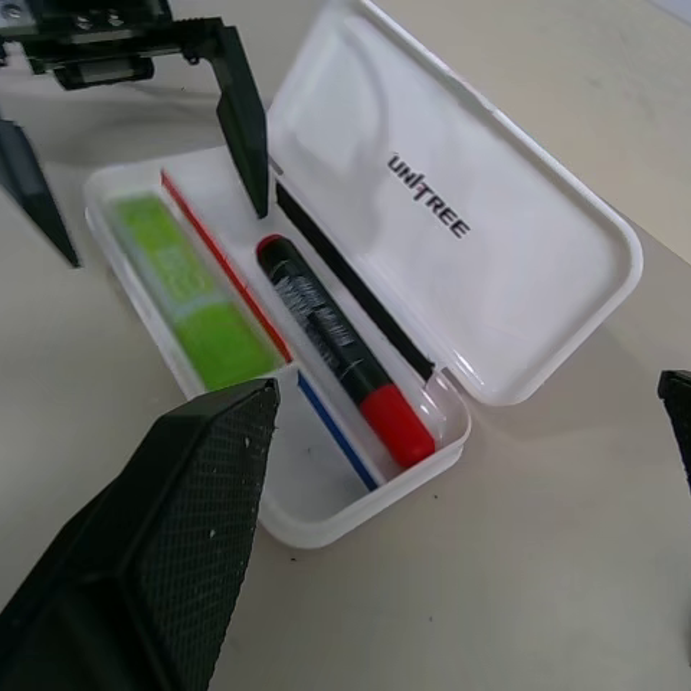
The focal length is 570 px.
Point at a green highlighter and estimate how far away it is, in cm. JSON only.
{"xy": [225, 349], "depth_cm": 22.0}
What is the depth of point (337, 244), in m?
0.274
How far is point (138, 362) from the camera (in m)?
0.220
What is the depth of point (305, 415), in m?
0.223
